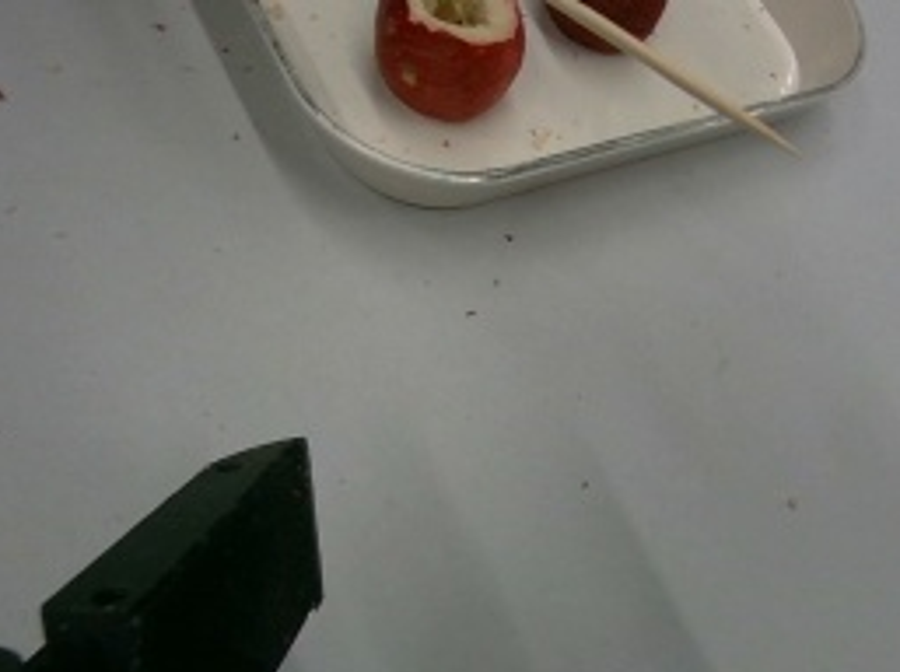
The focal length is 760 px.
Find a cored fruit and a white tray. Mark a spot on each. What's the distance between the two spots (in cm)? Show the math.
Cored fruit: pixel (446, 43), depth ~ 14.5 cm
White tray: pixel (593, 113), depth ~ 17.7 cm
Gap across the image ~ 3.0 cm
Depth gap = 17.7 - 14.5 = 3.2 cm
Distance = sqrt(gap across the image**2 + depth gap**2) = sqrt(3.0**2 + 3.2**2) = 4.4 cm
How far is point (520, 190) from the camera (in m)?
0.16
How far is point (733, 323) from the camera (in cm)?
17.2
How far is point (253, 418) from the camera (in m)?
0.13
